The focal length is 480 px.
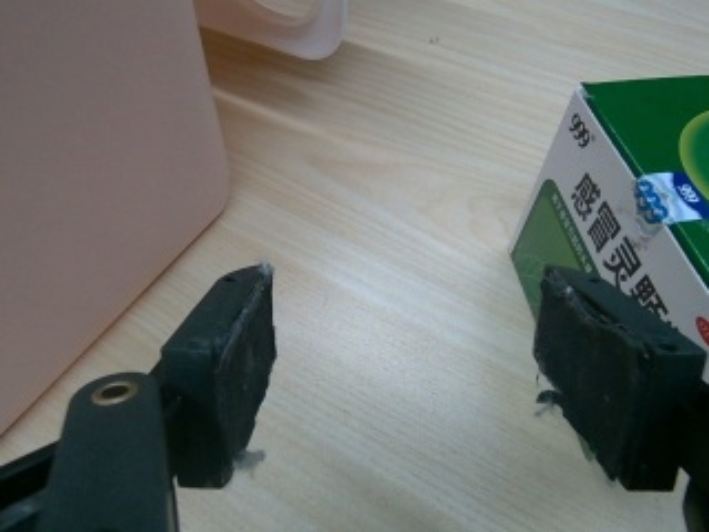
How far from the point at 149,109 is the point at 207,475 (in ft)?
0.370

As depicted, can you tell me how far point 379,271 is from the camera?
0.188 m

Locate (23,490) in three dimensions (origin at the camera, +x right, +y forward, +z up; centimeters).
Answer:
(-4.3, 6.3, -2.9)

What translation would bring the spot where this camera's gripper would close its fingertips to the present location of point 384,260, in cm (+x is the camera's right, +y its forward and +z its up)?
(0.1, 7.9, 0.9)

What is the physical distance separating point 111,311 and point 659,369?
162 millimetres

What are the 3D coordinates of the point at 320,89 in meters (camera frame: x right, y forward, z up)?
(-0.018, 0.258, 0.094)

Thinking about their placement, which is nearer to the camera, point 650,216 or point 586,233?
point 650,216

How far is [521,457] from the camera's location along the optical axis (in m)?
0.148

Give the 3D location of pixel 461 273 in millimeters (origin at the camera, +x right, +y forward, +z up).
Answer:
(42, 189, -3)

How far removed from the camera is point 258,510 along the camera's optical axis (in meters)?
0.138

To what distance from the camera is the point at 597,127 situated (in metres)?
0.128

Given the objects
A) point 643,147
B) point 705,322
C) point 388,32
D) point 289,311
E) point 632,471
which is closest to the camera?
point 632,471

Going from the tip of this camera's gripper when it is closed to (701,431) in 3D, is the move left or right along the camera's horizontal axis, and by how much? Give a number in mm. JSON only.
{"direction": "right", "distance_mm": 37}

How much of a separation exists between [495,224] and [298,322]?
9.3cm

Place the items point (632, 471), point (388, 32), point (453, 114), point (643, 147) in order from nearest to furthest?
point (632, 471)
point (643, 147)
point (453, 114)
point (388, 32)

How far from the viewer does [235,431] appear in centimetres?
7.6

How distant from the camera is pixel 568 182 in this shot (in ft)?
0.473

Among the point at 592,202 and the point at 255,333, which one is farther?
the point at 592,202

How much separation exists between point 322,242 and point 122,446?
0.143m

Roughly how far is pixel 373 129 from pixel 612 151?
0.443ft

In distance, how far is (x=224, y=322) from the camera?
0.077m

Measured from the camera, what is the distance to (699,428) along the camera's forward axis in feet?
0.214

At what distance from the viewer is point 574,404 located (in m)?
0.084

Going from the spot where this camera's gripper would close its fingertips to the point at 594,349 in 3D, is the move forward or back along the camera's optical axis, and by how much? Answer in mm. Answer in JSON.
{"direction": "back", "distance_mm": 35}

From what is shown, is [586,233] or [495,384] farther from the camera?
[495,384]

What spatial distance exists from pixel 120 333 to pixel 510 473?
138 millimetres

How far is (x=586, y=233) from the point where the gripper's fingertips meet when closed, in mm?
64
